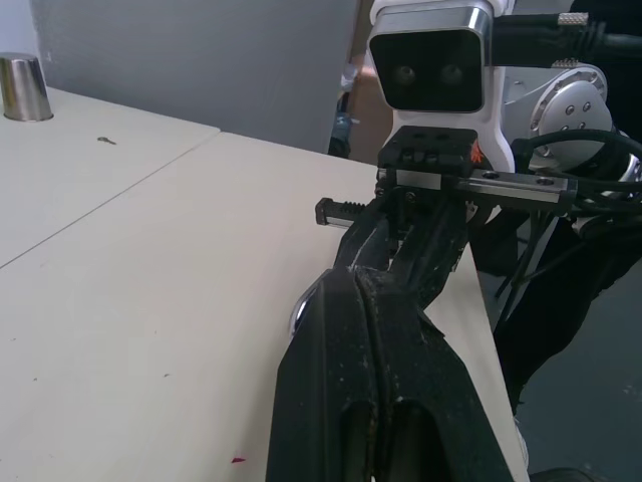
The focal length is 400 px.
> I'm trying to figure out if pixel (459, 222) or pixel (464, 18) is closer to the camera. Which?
pixel (464, 18)
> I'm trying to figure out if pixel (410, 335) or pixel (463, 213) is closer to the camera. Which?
pixel (410, 335)
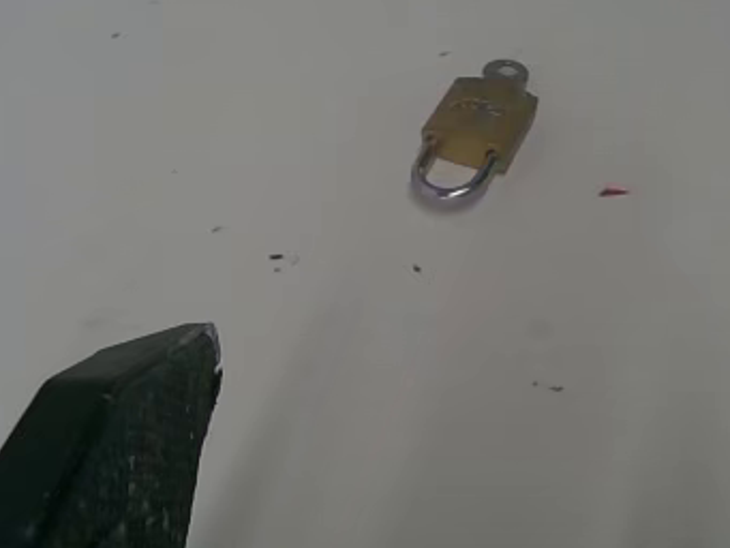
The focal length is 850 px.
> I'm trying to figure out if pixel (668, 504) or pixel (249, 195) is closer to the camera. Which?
pixel (668, 504)
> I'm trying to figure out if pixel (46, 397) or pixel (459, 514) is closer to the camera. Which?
pixel (46, 397)
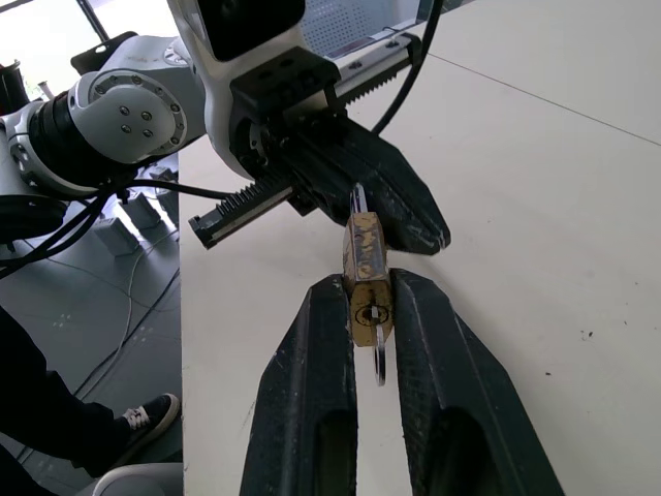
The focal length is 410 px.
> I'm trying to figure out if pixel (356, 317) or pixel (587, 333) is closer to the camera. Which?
pixel (356, 317)
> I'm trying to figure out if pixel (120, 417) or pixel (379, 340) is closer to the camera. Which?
pixel (379, 340)
